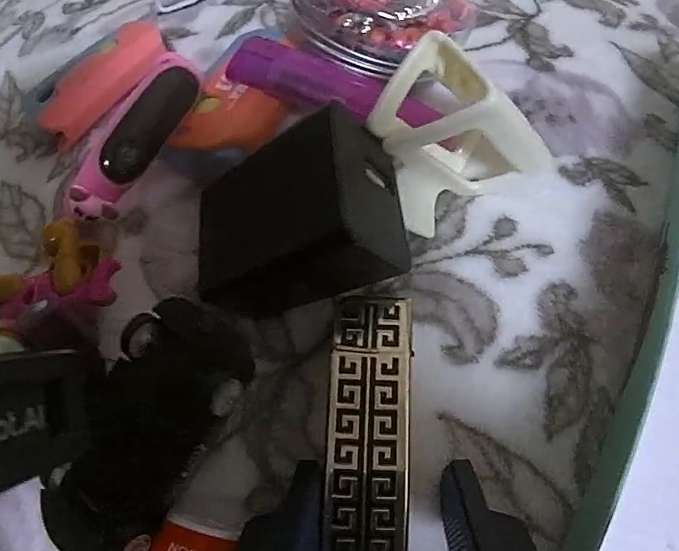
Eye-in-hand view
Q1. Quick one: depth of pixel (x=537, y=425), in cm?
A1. roughly 12.1 centimetres

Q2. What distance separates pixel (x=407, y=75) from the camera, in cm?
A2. roughly 12.4 centimetres

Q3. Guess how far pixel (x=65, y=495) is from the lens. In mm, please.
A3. roughly 95 millimetres

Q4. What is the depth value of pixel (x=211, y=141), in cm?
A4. roughly 15.5 centimetres

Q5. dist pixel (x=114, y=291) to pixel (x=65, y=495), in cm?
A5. roughly 7.6 centimetres

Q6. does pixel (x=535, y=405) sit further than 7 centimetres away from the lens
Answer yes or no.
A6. yes

